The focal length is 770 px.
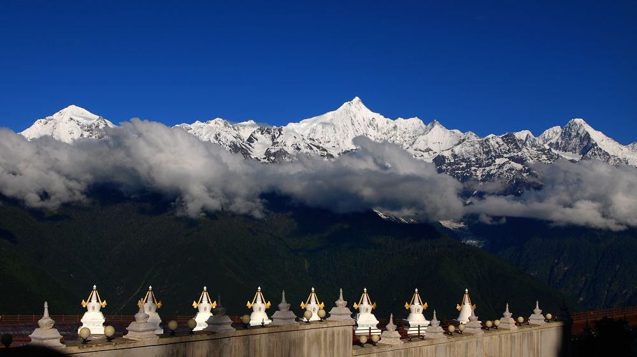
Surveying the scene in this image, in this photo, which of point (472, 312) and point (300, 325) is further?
point (472, 312)

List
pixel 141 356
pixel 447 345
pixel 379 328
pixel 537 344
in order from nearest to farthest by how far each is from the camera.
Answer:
pixel 141 356 → pixel 447 345 → pixel 537 344 → pixel 379 328

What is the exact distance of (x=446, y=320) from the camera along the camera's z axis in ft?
225

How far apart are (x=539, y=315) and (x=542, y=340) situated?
8.43 feet

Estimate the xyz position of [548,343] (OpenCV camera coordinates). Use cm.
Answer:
(1917, 1371, 6406)

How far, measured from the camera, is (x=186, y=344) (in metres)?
32.2

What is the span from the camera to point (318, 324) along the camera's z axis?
40000 mm

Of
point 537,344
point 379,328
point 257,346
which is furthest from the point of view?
point 379,328

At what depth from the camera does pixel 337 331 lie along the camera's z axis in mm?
41656

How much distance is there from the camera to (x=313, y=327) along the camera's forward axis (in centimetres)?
3975

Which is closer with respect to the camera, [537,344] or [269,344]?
[269,344]

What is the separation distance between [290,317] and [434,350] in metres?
16.2

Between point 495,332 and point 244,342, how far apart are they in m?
28.4

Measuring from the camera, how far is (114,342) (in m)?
29.3

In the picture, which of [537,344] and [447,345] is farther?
[537,344]

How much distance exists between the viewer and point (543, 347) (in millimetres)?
63188

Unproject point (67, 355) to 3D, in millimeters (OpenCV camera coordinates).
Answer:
(-9054, 6385, 27797)

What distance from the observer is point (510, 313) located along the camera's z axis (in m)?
63.3

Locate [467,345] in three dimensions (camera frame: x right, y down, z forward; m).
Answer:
(10.50, 11.81, 54.34)

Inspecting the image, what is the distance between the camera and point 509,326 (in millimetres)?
59938

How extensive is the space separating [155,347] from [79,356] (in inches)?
137

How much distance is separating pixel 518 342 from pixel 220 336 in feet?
110

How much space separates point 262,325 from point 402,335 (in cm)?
1945
